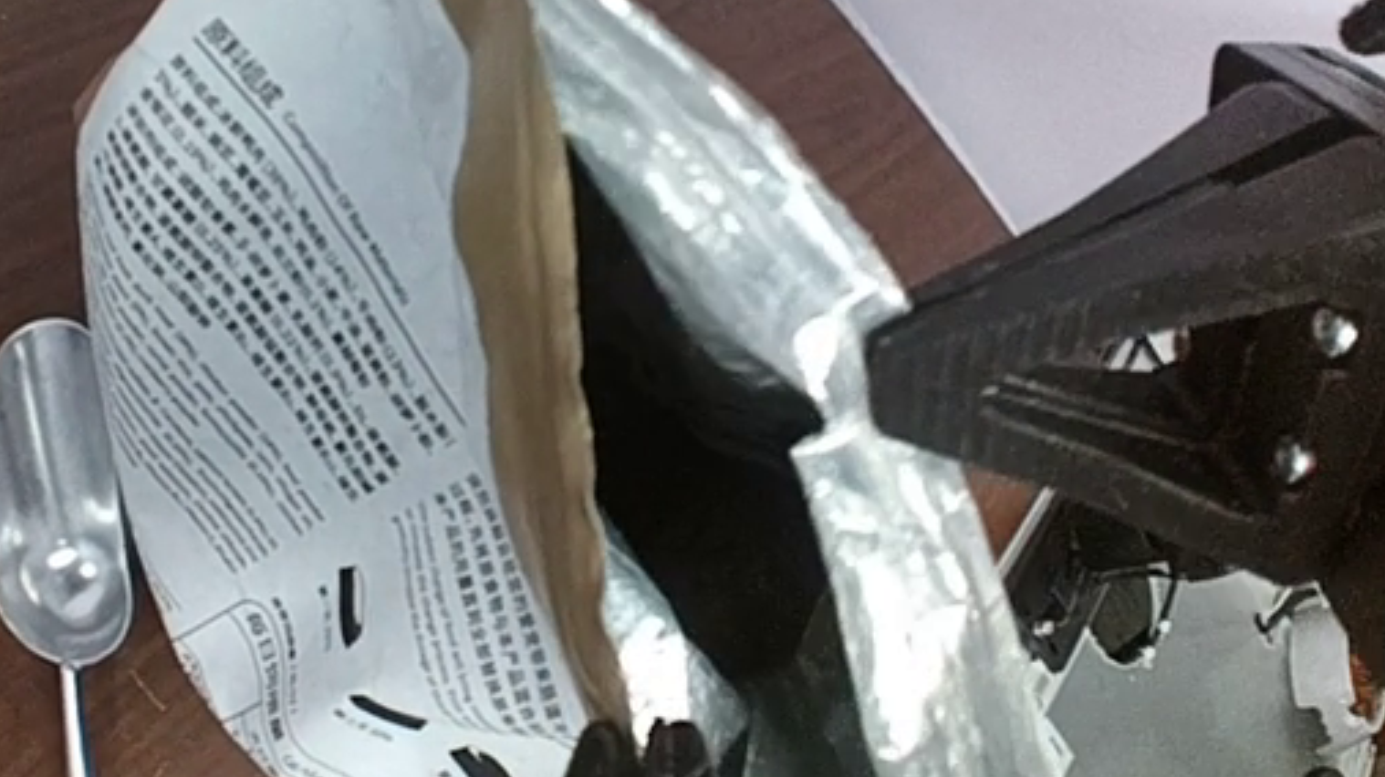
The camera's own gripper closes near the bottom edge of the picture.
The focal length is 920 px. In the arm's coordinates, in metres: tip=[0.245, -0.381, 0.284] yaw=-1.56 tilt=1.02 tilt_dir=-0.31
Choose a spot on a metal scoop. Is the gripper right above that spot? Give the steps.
Metal scoop: at (42, 450)
Where the gripper would land: (424, 759)
Gap right in the image ≈ -0.110 m
Gap up in the image ≈ 0.081 m
Image right, in the arm's axes = (cos(yaw), sin(yaw)) = (cos(-1.56), sin(-1.56)) = (0.011, -1.000)
Image up, in the arm's axes = (-sin(yaw), cos(yaw)) = (1.000, 0.011)
Move = gap right × image right + gap up × image up = -0.110 × (0.011, -1.000) + 0.081 × (1.000, 0.011) = (0.080, 0.111) m
Goal = tip + move = (0.245, -0.381) + (0.080, 0.111) = (0.325, -0.270) m
Distance to move = √(0.080² + 0.111²) = 0.137 m
Lined up (within 0.02 m)? 0.137 ≥ 0.02, so no
